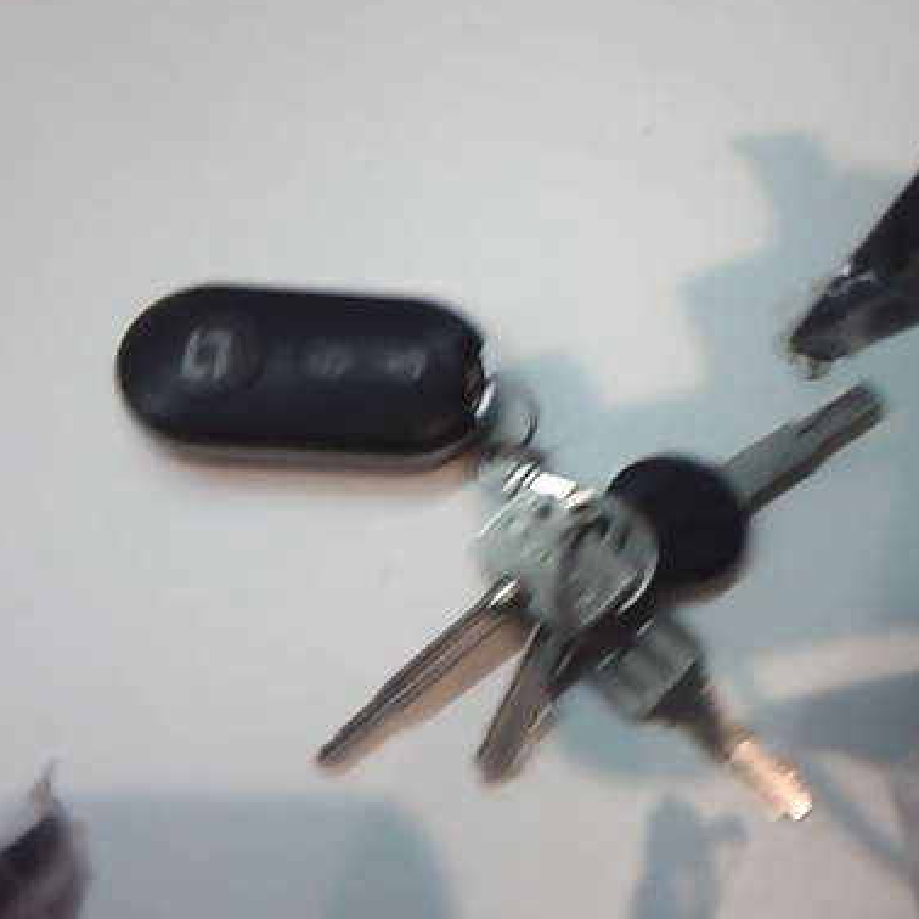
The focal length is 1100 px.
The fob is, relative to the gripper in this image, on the left.
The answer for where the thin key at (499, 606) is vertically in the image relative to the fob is down.
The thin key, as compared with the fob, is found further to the right in the image.
